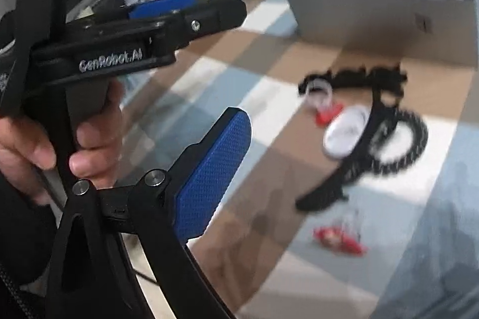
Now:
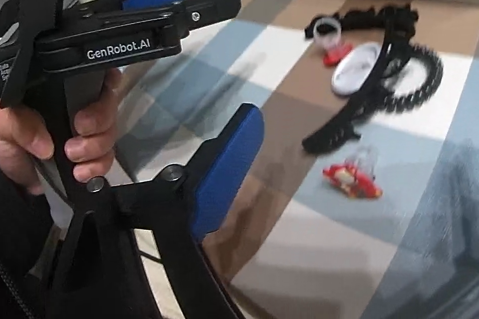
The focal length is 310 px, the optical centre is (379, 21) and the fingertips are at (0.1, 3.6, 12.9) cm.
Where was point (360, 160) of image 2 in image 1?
[348, 221]
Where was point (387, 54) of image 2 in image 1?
[374, 122]
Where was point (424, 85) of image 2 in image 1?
[409, 151]
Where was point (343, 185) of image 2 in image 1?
[331, 244]
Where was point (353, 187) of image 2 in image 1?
[340, 246]
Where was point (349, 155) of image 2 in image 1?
[337, 217]
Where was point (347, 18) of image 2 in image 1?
[339, 78]
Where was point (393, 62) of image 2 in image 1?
[381, 128]
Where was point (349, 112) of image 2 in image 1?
[339, 175]
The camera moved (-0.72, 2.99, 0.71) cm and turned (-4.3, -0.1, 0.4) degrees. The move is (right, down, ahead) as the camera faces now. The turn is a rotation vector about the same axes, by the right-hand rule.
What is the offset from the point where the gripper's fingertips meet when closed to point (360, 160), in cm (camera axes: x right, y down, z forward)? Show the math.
Same point in image 1: (348, 221)
Lens distortion: too large to triangulate
Estimated depth ≈ 14.8 cm
Right of the camera ≈ -1.0 cm
Down from the camera ≈ 7.1 cm
Offset = (right, down, depth) - fingertips = (-1.0, 7.1, 14.8) - (0.1, 3.6, 12.9) = (-1.1, 3.5, 1.9) cm
Would the fingertips close on that exact spot? no
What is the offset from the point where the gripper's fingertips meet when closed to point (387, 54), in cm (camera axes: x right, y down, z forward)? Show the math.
Same point in image 1: (374, 122)
Lens distortion: too large to triangulate
Estimated depth ≈ 18.6 cm
Right of the camera = (x - centre x) × depth / focal length = (387 - 379) × 18.6 / 310 = 0.5 cm
Down from the camera = (y - centre y) × depth / focal length = (54 - 21) × 18.6 / 310 = 2.0 cm
Offset = (right, down, depth) - fingertips = (0.5, 2.0, 18.6) - (0.1, 3.6, 12.9) = (0.4, -1.6, 5.7) cm
Would the fingertips close on that exact spot? no
